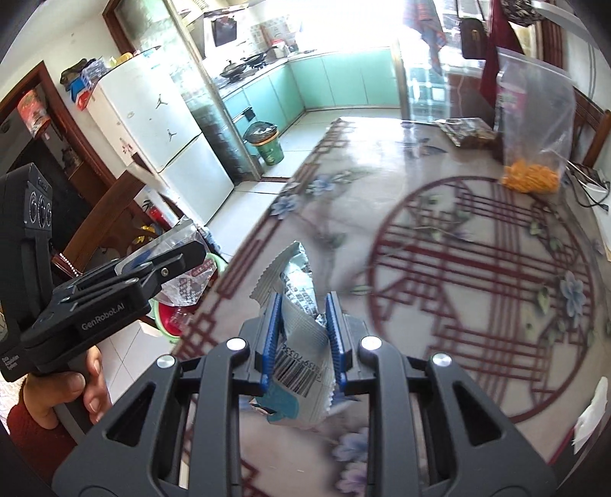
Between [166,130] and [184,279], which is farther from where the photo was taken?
[166,130]

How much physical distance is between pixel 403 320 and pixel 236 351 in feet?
0.810

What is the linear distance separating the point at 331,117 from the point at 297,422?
8.896 feet

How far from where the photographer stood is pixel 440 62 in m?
0.603

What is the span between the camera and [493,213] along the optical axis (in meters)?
0.303

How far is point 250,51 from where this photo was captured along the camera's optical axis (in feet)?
7.253

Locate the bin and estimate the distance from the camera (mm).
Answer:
[172, 321], 522 mm

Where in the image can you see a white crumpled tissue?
[592,409]

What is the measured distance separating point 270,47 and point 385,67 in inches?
58.72

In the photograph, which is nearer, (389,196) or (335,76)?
(389,196)

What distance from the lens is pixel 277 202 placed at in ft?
1.568

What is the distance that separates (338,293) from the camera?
1.033ft

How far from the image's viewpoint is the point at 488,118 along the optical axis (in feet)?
2.195

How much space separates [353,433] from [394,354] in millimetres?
219

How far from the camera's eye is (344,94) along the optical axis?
226.3 centimetres

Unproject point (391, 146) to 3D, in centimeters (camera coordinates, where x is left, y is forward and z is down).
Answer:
(-20.2, 48.7, -21.4)

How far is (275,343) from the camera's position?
93mm

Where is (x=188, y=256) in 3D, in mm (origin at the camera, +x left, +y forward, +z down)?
(77, 144, 11)
